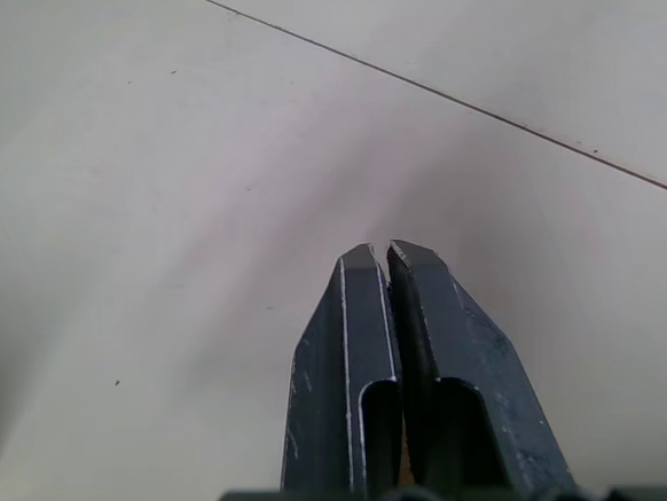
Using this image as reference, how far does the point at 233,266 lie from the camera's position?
132 mm

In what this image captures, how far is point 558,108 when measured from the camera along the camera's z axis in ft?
0.467

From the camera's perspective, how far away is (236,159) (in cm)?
15.4

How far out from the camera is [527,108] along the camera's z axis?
14.4 centimetres

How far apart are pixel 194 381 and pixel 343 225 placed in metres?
0.059

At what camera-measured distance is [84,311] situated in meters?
0.133

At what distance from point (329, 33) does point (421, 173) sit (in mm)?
80

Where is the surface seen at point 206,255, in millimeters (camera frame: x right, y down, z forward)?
(-39, 1, 136)

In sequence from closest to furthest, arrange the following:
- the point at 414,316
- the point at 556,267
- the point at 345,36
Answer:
the point at 414,316 → the point at 556,267 → the point at 345,36

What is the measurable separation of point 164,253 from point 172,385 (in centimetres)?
4.2

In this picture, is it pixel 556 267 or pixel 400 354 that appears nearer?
pixel 400 354

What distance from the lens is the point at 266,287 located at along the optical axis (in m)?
0.127

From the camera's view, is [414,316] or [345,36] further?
[345,36]

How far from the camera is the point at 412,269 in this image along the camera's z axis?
0.253 ft

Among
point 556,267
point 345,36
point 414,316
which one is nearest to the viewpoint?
point 414,316

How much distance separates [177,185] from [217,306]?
5.0 centimetres

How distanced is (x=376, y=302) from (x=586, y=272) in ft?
0.228

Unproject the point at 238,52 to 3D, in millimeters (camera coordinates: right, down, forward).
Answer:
(-39, -82, 183)

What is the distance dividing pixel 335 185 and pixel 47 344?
0.098 metres

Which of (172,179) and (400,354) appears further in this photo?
(172,179)

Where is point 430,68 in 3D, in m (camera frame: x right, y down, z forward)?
(0.035, -0.066, 0.160)

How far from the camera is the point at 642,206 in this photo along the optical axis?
0.398 feet

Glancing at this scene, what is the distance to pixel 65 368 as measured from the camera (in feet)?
0.410
